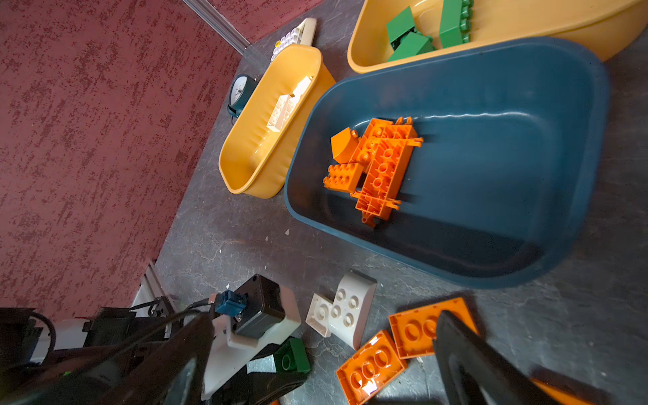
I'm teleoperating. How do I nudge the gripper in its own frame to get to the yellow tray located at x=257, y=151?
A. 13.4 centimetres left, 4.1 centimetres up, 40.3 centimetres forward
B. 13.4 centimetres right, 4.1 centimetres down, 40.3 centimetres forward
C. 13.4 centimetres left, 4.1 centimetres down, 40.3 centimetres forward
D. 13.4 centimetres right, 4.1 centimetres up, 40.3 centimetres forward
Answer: C
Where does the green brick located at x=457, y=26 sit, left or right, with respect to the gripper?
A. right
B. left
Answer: A
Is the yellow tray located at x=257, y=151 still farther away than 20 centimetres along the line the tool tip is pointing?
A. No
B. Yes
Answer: B
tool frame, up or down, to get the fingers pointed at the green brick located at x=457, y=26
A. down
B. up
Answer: B
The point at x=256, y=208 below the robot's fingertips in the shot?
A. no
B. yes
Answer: A
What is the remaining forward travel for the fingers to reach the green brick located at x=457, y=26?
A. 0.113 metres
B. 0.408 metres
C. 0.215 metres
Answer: C
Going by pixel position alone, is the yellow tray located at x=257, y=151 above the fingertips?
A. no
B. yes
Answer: B
